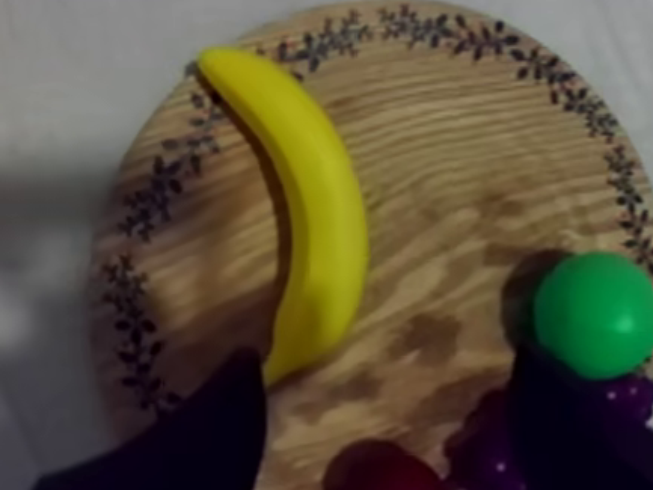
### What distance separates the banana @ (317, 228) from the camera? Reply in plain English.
Depth: 24.7 centimetres.

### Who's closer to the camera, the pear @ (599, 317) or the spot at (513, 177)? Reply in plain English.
The nearer one is the pear @ (599, 317).

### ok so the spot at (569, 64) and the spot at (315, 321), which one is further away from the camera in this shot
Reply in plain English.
My answer is the spot at (569, 64).

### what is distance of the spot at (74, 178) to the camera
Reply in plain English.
Approximately 26.4 centimetres.

